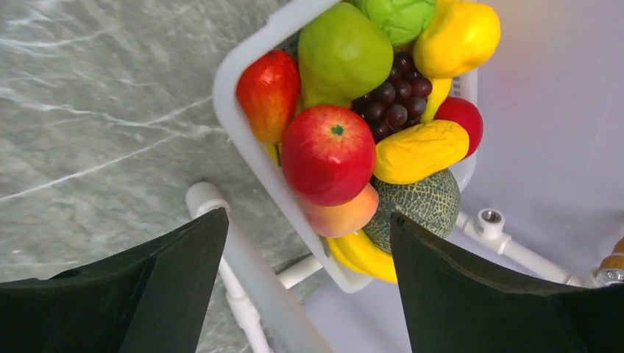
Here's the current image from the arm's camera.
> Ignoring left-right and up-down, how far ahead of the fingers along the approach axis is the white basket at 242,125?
Approx. 8.7 cm
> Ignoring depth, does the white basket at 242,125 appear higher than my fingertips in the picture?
Yes
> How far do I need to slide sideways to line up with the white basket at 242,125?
4.7 cm left
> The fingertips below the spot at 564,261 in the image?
No
